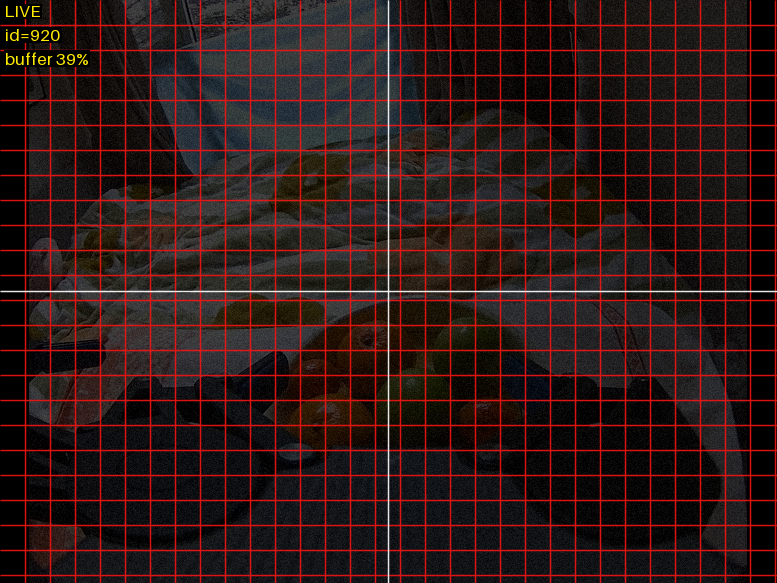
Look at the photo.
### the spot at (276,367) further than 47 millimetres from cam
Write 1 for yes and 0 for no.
1

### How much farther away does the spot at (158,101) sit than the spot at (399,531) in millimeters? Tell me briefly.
Depth difference is 1049 millimetres.

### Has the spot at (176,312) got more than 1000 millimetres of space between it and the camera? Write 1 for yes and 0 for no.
0

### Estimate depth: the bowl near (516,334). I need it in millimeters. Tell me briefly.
It's 232 millimetres away.

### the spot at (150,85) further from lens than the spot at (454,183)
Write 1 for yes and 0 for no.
1

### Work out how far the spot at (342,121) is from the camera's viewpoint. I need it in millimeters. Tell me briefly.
About 1320 millimetres.

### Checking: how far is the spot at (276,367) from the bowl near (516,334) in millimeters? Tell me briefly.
Roughly 178 millimetres in a straight line.

